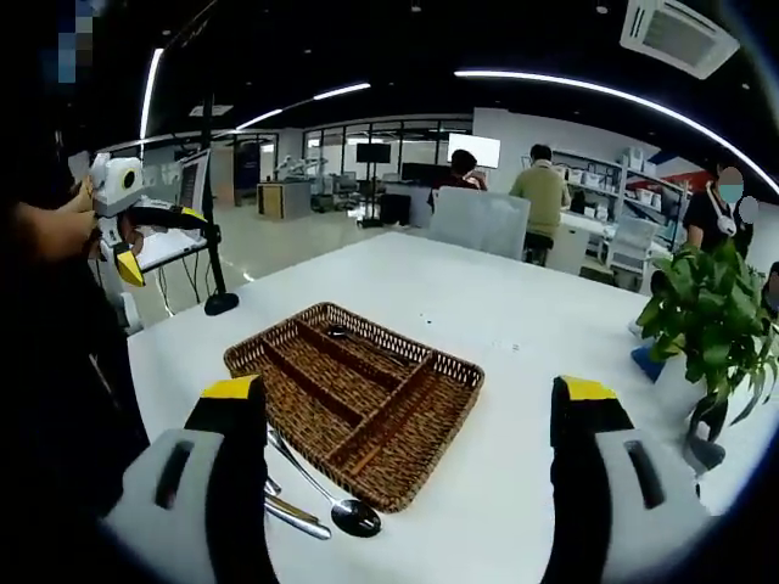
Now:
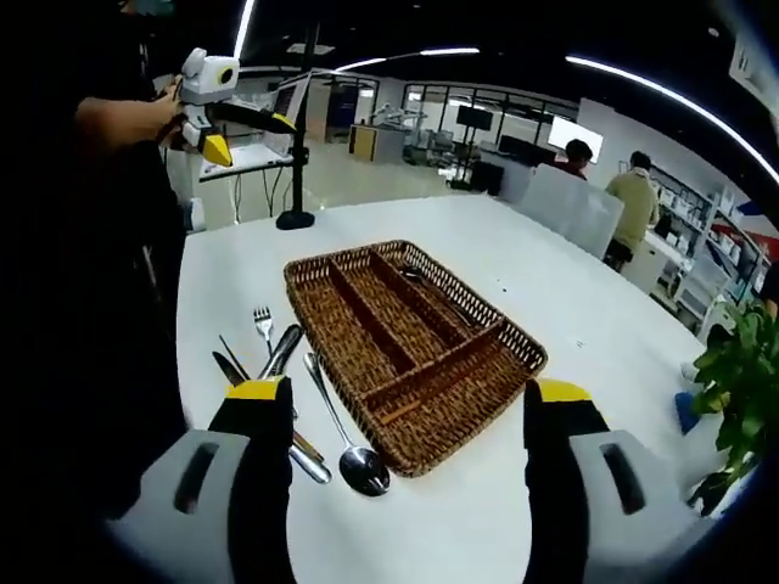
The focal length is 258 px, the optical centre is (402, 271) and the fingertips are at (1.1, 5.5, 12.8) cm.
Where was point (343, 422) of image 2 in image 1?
[321, 482]
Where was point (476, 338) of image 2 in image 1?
[411, 377]
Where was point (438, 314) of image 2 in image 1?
[371, 365]
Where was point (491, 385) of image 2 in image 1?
[439, 412]
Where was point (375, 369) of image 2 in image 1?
[331, 429]
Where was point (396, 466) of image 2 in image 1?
[379, 506]
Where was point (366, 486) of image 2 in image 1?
[360, 529]
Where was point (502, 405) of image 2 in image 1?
[451, 429]
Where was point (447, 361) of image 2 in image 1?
[391, 405]
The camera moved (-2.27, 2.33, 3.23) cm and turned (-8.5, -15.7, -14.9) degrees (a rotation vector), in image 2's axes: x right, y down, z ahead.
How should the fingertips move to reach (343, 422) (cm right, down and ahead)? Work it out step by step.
In image 1: (321, 482)
Lens distortion: too large to triangulate
Estimated depth ≈ 24.7 cm
Right of the camera ≈ -6.6 cm
Down from the camera ≈ 16.9 cm
Offset = (right, down, depth) - fingertips = (-6.6, 16.9, 24.7) - (1.1, 5.5, 12.8) = (-7.7, 11.4, 11.9) cm
Would the fingertips close on that exact spot? no
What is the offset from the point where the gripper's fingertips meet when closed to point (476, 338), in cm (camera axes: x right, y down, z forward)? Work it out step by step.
In image 1: (411, 377)
Lens distortion: too large to triangulate
Estimated depth ≈ 32.8 cm
Right of the camera ≈ 9.9 cm
Down from the camera ≈ 9.1 cm
Offset = (right, down, depth) - fingertips = (9.9, 9.1, 32.8) - (1.1, 5.5, 12.8) = (8.8, 3.6, 20.0) cm
Would the fingertips close on that exact spot? no
